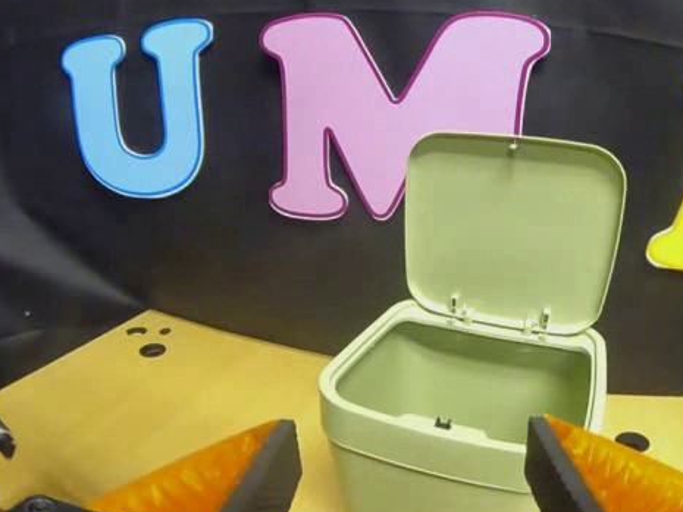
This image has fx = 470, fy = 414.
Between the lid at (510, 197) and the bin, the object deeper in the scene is the bin.
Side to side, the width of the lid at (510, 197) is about 19.0cm.
